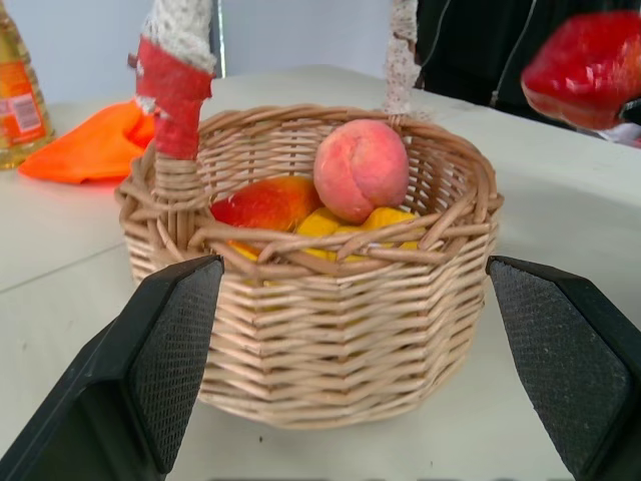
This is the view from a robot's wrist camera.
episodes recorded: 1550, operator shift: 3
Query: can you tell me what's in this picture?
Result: a wicker basket with fruit and something yellow inside sits on a pale table between two black gripper fingers, with an orange cloth and a bottle off to the left and a shiny red object at the upper right.
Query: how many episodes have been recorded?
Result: 1550 episodes
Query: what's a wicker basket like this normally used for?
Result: holding or carrying things
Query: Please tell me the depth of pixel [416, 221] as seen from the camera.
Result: 6 inches
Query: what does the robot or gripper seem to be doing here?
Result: it seems to be reaching around a wicker basket of fruit, maybe to pick something up or put something in.
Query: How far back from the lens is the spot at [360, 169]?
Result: 10 inches
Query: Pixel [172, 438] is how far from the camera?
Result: 3 inches
